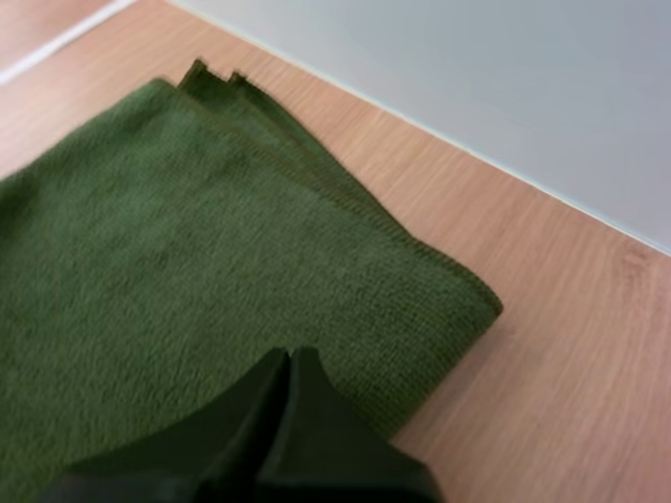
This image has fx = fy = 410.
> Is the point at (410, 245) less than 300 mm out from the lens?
Yep.
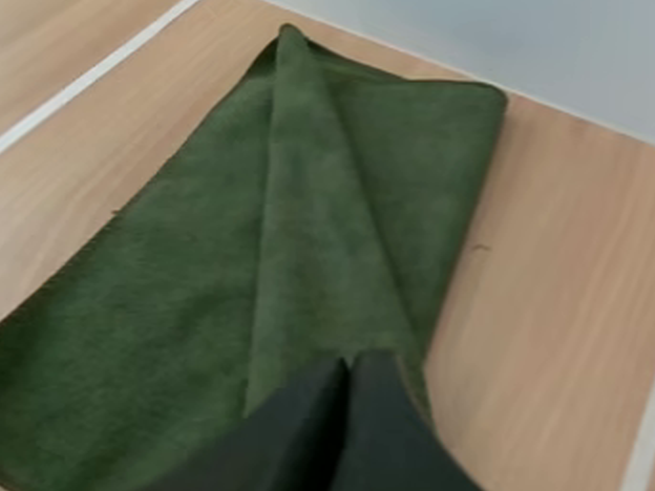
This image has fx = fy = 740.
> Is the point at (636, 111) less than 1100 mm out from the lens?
Yep.
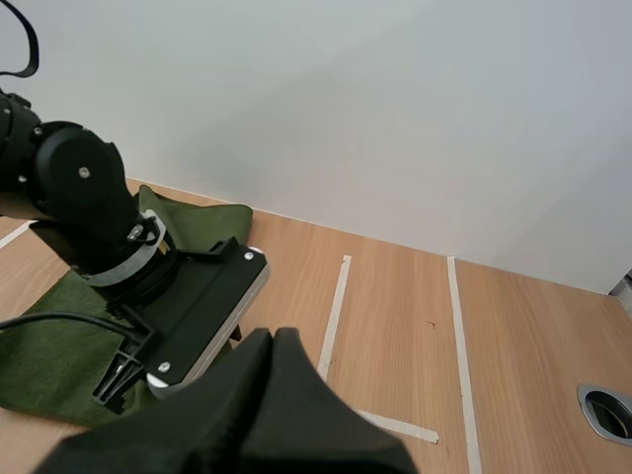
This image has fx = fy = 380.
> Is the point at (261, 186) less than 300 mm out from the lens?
Nope.
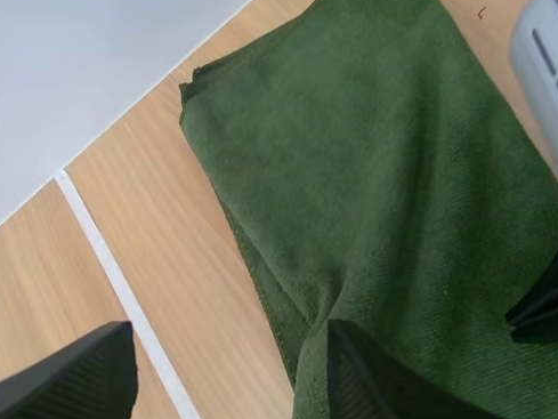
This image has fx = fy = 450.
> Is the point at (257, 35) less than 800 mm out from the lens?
Yep.
